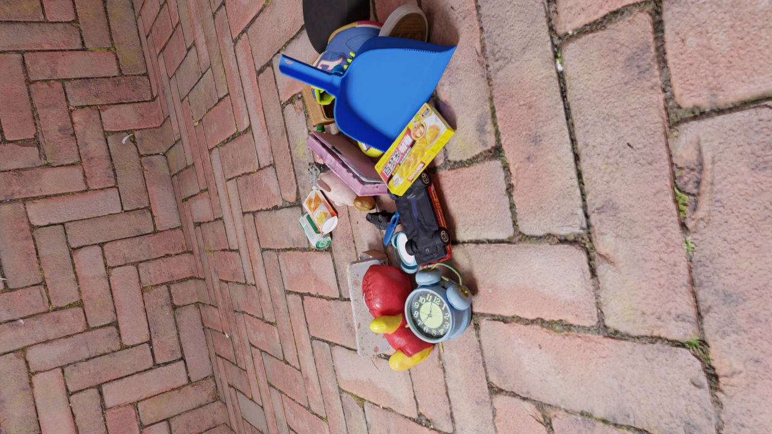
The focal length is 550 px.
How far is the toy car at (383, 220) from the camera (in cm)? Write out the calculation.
Endpoints: (367, 221), (399, 216)
Physical size ≈ 6.6 cm
Size in pixels = √((399 − 367)² + (221 − 216)²) = 32 px
Depth = focal length × physical size / size in pixels = 550 × 6.6 / 32 = 113.4 cm
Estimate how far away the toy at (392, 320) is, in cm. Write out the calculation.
Endpoints: (375, 264), (412, 367)
Physical size ≈ 21.7 cm
Size in pixels = √((412 − 375)² + (367 − 264)²) = 109 px
Depth = focal length × physical size / size in pixels = 550 × 21.7 / 109 = 109.5 cm
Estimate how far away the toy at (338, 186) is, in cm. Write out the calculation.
Endpoints: (308, 164), (374, 208)
Physical size ≈ 17.0 cm
Size in pixels = √((374 − 308)² + (208 − 164)²) = 79 px
Depth = focal length × physical size / size in pixels = 550 × 17.0 / 79 = 118.4 cm
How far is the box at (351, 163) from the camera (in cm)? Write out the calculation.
Endpoints: (314, 131), (383, 195)
Physical size ≈ 19.6 cm
Size in pixels = √((383 − 314)² + (195 − 131)²) = 94 px
Depth = focal length × physical size / size in pixels = 550 × 19.6 / 94 = 114.7 cm
